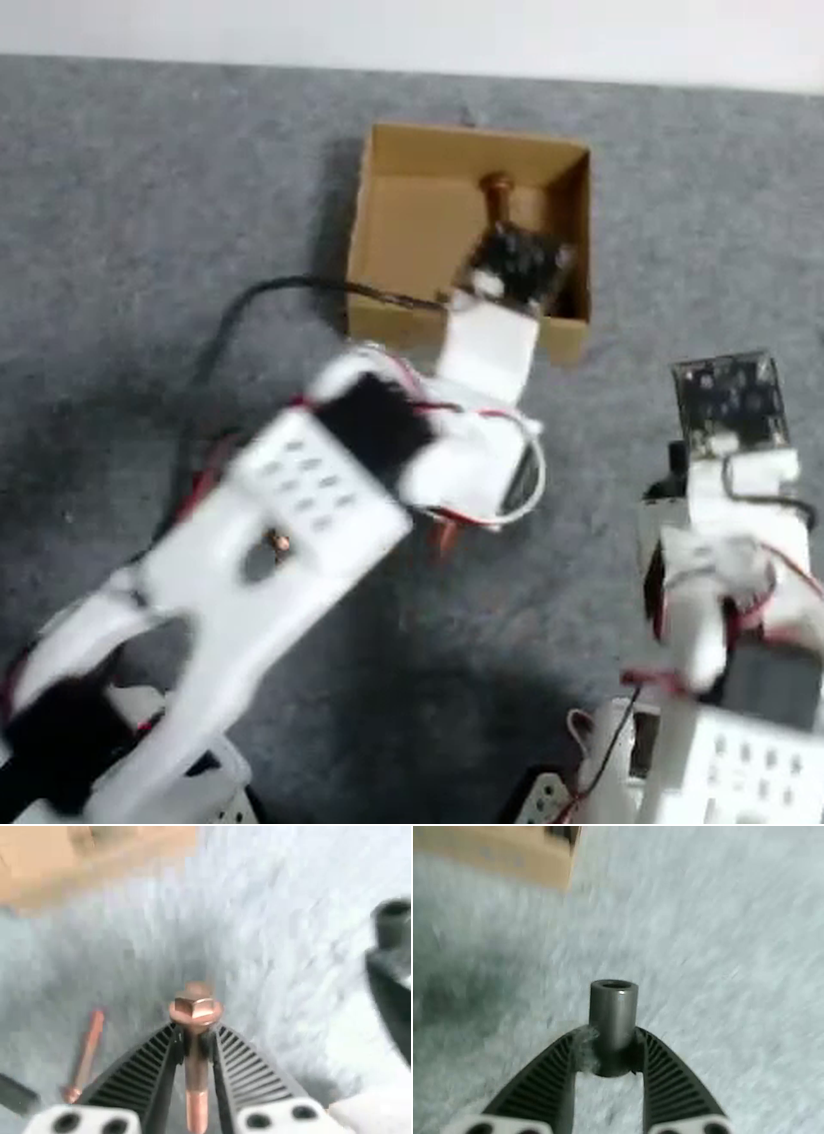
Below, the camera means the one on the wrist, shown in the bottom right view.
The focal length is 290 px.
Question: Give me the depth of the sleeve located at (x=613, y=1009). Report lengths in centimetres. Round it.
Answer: About 11 cm from the camera.

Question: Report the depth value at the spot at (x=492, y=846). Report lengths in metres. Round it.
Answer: 0.21 m.

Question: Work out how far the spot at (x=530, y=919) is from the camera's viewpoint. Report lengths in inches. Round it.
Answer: Estimated at 10 in.

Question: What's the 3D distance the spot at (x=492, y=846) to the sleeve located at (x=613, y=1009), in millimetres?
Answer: Roughly 173 mm in a straight line.

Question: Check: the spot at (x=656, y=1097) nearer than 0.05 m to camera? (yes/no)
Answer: No.

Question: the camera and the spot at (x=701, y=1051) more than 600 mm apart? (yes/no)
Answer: No.

